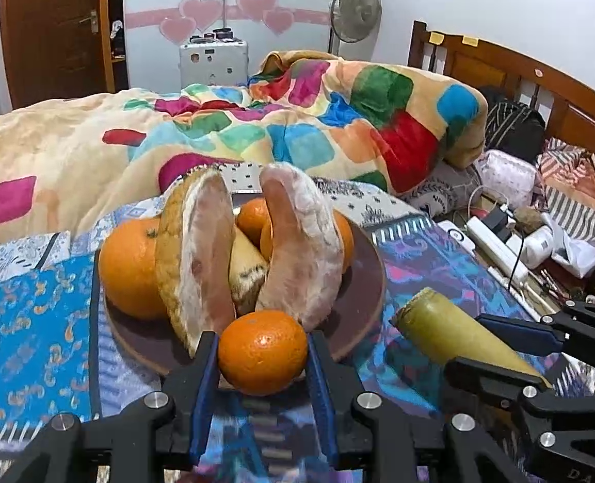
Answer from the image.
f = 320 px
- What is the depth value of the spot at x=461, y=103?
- 53 cm
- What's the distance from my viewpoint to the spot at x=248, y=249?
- 19 cm
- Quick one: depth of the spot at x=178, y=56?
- 157 cm
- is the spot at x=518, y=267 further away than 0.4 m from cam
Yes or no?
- yes
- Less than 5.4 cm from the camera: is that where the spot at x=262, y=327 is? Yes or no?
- no
